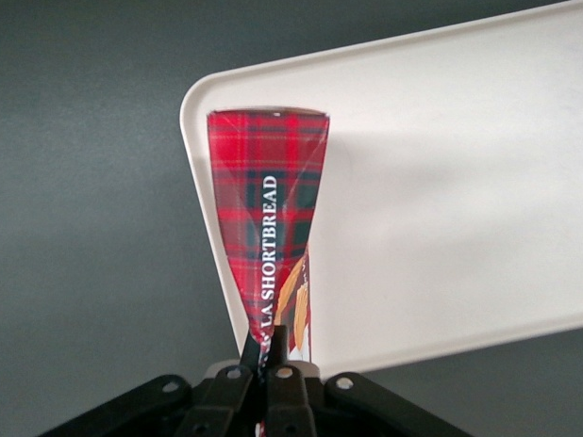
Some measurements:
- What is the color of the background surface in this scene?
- Dark grey.
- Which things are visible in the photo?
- A red tartan shortbread package, a pale tray and a black gripper are visible on a dark grey surface.
- Between the spot at [441, 383] and the red cookie box at pixel [270, 211], how far is it?
- About 0.312 meters.
- What's the distance from my viewpoint to the cream-white tray at pixel [441, 183]?
- About 0.303 meters.
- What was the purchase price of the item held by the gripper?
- The photo cannot show that.
- Assess if the red cookie box at pixel [270, 211] is at a larger distance from the camera than the spot at [340, 105]. Return a boolean.
- False
- Find the distance between the spot at [418, 203] and the camera.
- About 0.305 meters.
